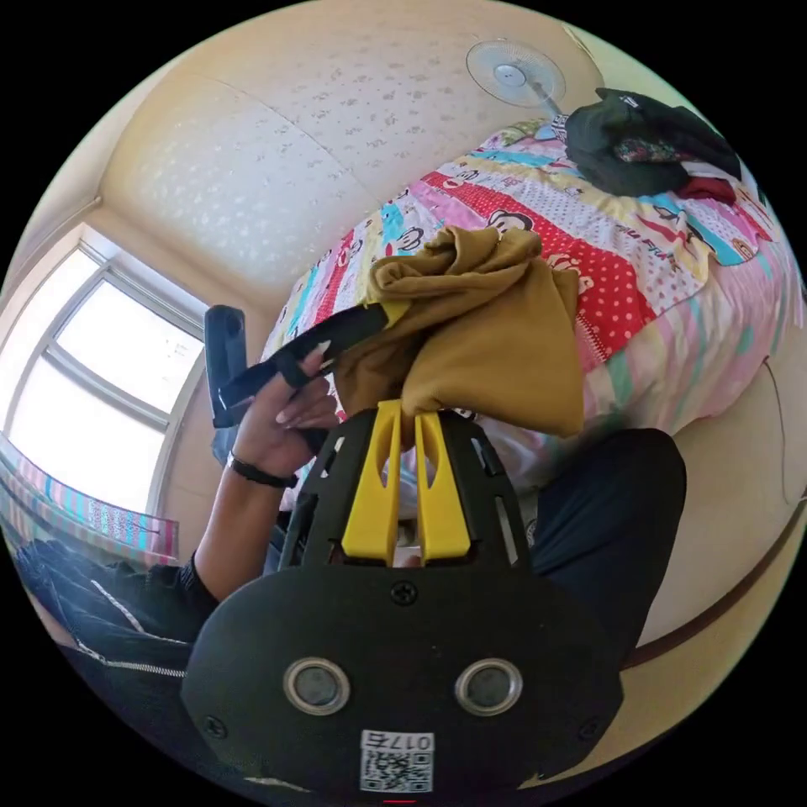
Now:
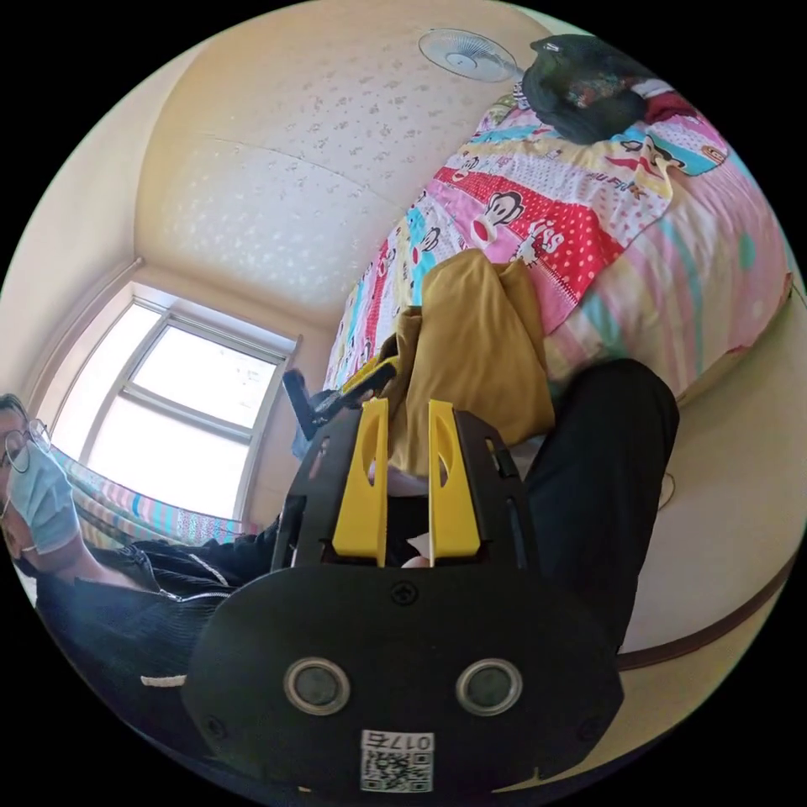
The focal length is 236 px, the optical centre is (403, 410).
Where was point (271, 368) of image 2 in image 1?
[200, 346]
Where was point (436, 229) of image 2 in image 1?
[418, 230]
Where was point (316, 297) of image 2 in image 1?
[263, 275]
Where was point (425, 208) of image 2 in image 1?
[405, 207]
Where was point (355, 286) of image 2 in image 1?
[307, 271]
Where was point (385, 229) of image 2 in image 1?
[354, 218]
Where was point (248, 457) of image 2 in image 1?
[163, 447]
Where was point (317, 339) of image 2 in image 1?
[255, 321]
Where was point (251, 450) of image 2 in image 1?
[167, 438]
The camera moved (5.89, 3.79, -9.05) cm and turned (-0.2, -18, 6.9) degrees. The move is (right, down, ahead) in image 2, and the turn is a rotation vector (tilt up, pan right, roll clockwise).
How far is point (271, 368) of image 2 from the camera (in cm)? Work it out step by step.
In image 1: (200, 346)
Lens distortion: too large to triangulate
Estimated depth ≈ 188.7 cm
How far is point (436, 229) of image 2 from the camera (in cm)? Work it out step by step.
In image 1: (418, 230)
Lens distortion: too large to triangulate
Estimated depth ≈ 68.9 cm
